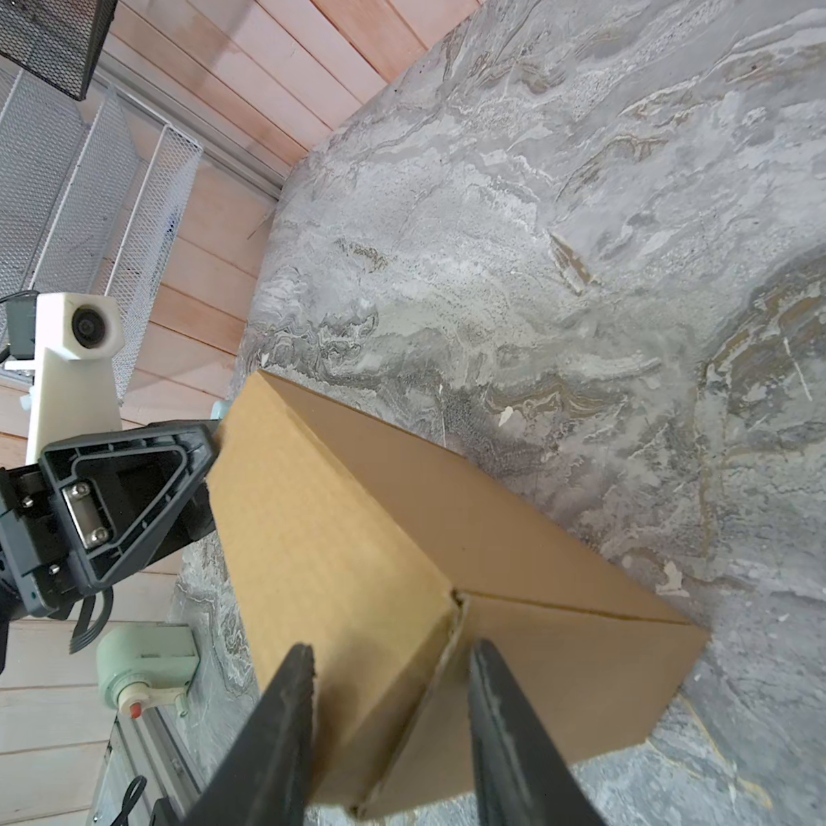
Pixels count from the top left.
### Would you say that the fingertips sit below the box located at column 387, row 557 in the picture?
Yes.

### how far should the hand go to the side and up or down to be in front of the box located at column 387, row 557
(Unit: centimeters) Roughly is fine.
0 cm to the left and 1 cm up should do it.

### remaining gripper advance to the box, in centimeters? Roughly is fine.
Still 2 cm.

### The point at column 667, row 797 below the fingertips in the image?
Yes.

